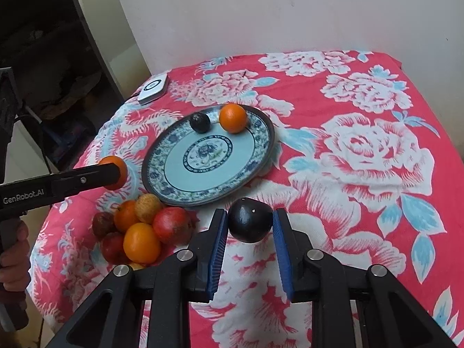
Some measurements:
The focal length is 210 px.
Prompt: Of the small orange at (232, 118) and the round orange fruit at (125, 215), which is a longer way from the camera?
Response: My answer is the small orange.

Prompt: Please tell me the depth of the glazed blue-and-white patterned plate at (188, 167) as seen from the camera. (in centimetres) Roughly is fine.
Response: About 22 centimetres from the camera.

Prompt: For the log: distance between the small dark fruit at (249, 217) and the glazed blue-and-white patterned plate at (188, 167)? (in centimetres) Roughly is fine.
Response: approx 12 centimetres

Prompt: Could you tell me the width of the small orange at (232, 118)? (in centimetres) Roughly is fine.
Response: The small orange at (232, 118): about 3 centimetres.

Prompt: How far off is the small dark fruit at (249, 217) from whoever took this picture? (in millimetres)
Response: Close to 118 millimetres.

